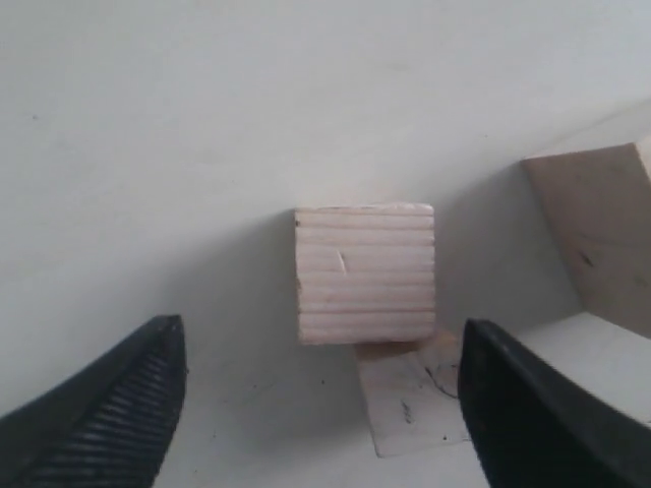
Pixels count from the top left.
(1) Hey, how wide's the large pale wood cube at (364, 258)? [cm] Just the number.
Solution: 4.9
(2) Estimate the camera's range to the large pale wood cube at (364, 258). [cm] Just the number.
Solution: 17.8
